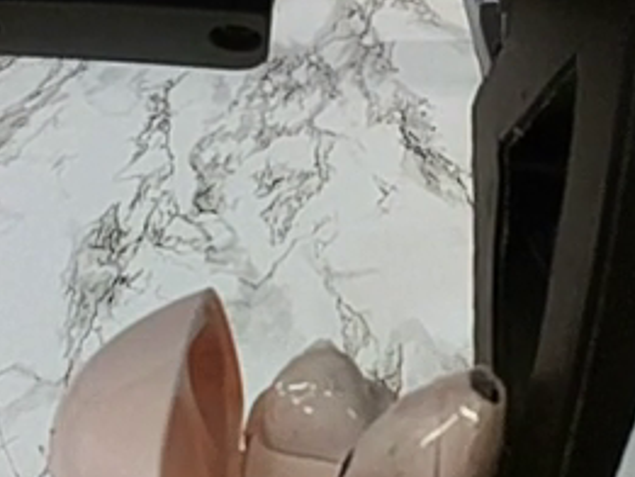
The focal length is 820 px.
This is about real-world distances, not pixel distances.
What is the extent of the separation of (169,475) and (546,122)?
0.058m

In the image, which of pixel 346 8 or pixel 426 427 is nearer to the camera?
pixel 426 427

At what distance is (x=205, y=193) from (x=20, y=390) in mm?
154

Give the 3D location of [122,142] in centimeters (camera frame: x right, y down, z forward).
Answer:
(-12.0, -5.9, 49.4)

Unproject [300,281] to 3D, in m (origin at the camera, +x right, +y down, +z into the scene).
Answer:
(-0.008, 0.020, 0.382)

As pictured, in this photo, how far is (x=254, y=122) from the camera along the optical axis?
1.629 feet

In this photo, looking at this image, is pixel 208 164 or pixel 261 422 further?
pixel 208 164

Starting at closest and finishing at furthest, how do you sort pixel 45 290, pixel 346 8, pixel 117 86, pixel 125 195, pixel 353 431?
pixel 353 431, pixel 45 290, pixel 125 195, pixel 117 86, pixel 346 8

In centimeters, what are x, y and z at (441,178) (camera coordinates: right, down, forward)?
(6.6, -3.2, 43.4)

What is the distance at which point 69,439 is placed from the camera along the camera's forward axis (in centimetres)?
7.7

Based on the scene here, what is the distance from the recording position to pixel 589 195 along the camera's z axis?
6.8 cm

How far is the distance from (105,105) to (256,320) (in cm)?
24.0

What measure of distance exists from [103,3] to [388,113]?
0.396 metres

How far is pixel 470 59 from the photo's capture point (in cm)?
53.9

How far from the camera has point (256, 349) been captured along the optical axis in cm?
35.0

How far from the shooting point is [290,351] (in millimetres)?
349

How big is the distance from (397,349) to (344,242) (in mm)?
76

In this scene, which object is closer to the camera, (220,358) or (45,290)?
(220,358)

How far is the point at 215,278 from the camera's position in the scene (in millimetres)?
389

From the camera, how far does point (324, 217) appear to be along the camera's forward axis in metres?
0.418

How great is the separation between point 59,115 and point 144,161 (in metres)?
0.098

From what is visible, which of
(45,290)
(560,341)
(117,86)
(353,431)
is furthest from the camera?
(117,86)

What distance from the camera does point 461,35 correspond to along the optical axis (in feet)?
1.868
